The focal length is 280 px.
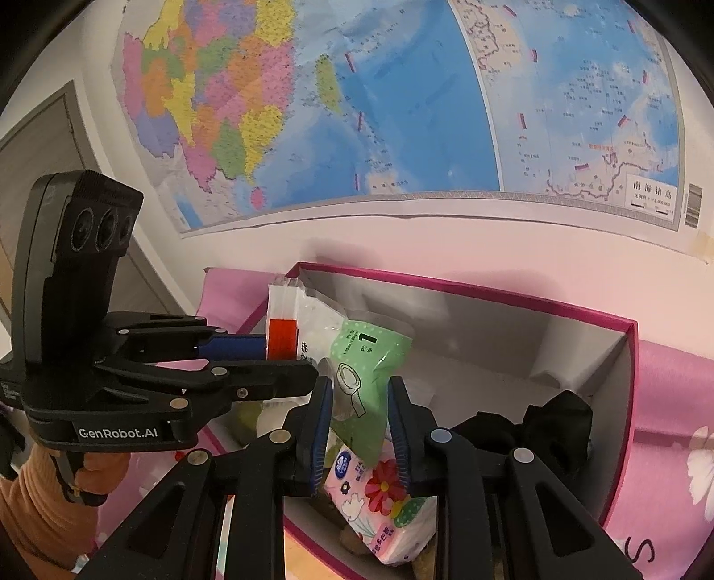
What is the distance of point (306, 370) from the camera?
12.6cm

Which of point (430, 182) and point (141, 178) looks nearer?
point (430, 182)

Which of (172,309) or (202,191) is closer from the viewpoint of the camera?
(202,191)

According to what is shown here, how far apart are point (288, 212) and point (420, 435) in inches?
10.94

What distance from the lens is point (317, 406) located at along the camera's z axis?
91 mm

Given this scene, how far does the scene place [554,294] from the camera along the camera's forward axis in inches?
6.67

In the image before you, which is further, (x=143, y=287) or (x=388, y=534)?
(x=143, y=287)

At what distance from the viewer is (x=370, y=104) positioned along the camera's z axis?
0.489 feet

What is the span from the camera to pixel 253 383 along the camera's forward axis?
0.108m

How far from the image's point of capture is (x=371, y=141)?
0.173 metres

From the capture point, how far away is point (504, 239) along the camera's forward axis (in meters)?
0.170

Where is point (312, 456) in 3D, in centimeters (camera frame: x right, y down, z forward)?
(-1.3, 4.1, 6.9)

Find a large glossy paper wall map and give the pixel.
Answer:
(401,103)

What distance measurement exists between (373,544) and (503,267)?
198 millimetres

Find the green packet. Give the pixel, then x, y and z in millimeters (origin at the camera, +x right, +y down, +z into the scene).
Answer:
[364, 357], at (2, 18, 111)

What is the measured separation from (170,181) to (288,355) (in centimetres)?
54.7

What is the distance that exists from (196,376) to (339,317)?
0.228 feet

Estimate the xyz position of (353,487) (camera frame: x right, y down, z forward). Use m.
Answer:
(-0.003, 0.093, 0.125)

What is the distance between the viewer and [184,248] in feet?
2.231
